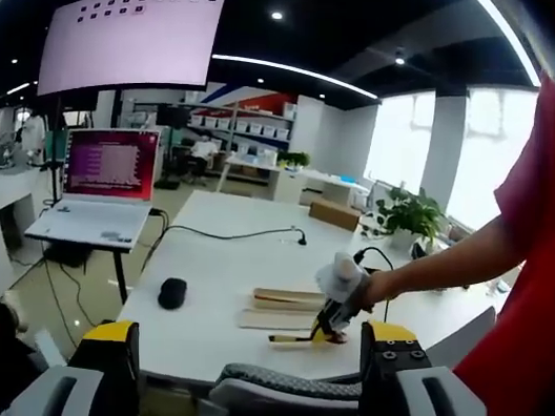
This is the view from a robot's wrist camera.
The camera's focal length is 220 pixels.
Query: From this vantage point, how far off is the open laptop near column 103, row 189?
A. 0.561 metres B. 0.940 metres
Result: A.
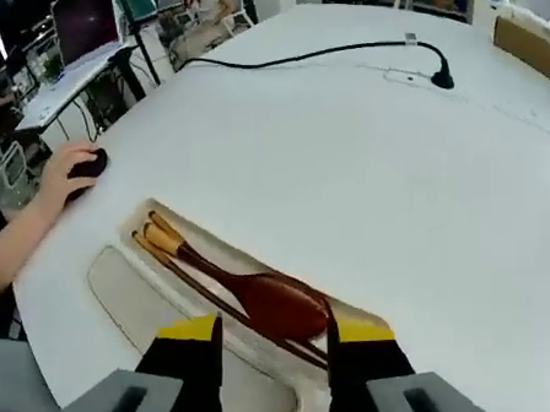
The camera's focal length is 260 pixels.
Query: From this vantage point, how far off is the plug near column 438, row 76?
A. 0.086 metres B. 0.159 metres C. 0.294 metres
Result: C.
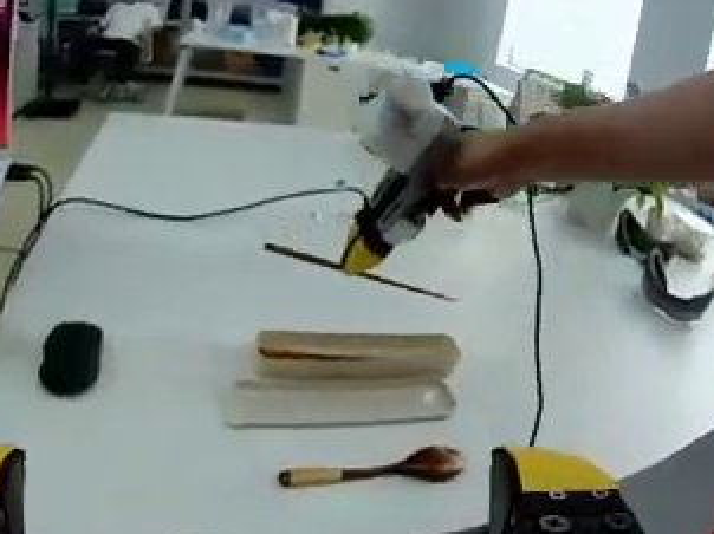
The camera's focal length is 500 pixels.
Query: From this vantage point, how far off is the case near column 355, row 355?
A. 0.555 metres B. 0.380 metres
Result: A.
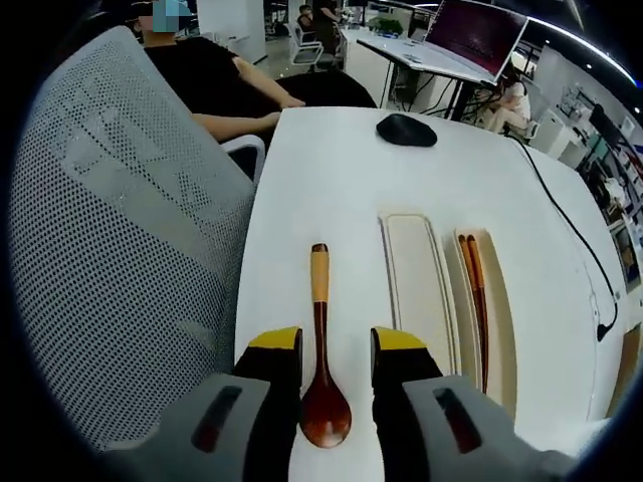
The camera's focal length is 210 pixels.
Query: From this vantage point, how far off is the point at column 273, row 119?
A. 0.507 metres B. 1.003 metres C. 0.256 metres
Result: A.
